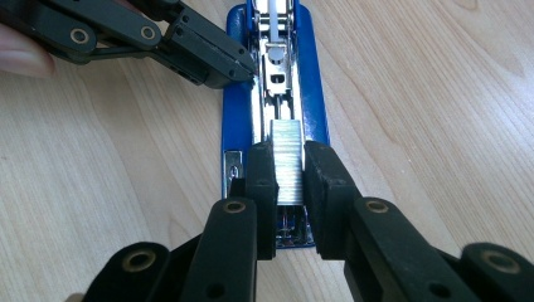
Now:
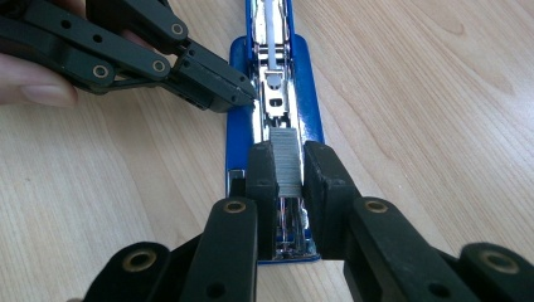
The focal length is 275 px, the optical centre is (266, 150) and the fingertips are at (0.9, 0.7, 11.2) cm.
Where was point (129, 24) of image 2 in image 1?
out of view
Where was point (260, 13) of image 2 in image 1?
out of view
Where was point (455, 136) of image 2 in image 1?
[461, 119]
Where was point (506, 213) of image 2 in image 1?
[508, 199]
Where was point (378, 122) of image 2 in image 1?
[383, 103]
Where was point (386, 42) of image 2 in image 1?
[394, 16]
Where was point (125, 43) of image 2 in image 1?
[108, 4]
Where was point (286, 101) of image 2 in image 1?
[288, 77]
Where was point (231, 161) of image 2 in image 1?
[227, 142]
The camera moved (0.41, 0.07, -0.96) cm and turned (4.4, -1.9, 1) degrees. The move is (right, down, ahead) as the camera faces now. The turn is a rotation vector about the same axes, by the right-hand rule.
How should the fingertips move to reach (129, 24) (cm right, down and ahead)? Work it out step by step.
Match in image 1: out of view, so can't triangulate
Depth ≈ 12.3 cm
Right of the camera = (x - centre x) * depth / focal length = (129 - 266) * 12.3 / 275 = -6.1 cm
Down from the camera = (y - centre y) * depth / focal length = (24 - 150) * 12.3 / 275 = -5.6 cm
Offset = (right, down, depth) - fingertips = (-6.1, -5.6, 12.3) - (0.9, 0.7, 11.2) = (-7.0, -6.3, 1.1) cm
Between the fingers? no
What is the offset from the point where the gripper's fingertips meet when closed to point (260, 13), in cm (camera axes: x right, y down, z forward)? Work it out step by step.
Match in image 1: out of view, so can't triangulate
Depth ≈ 14.9 cm
Right of the camera = (x - centre x) * depth / focal length = (260 - 266) * 14.9 / 275 = -0.3 cm
Down from the camera = (y - centre y) * depth / focal length = (13 - 150) * 14.9 / 275 = -7.4 cm
Offset = (right, down, depth) - fingertips = (-0.3, -7.4, 14.9) - (0.9, 0.7, 11.2) = (-1.2, -8.1, 3.7) cm
Between the fingers? no
